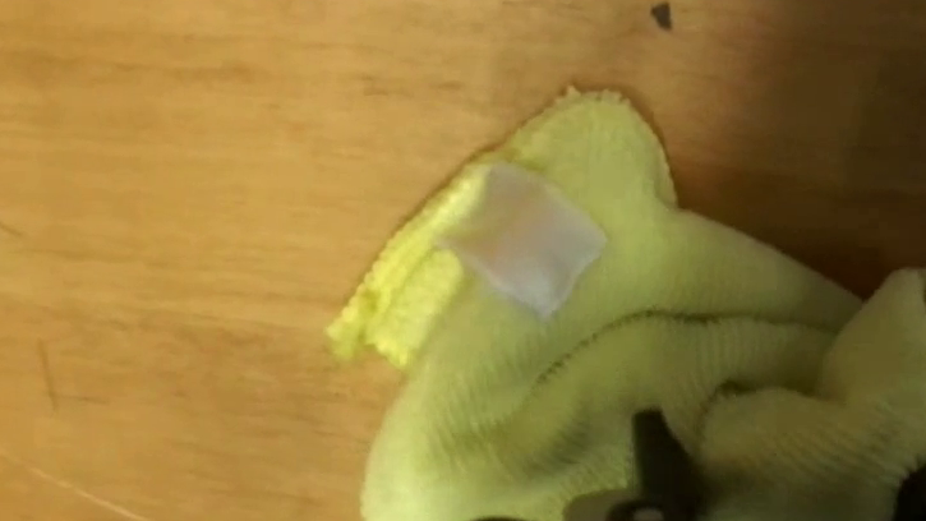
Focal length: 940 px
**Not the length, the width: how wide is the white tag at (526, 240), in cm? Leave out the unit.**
2.2

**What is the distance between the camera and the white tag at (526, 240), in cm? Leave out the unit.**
16.1

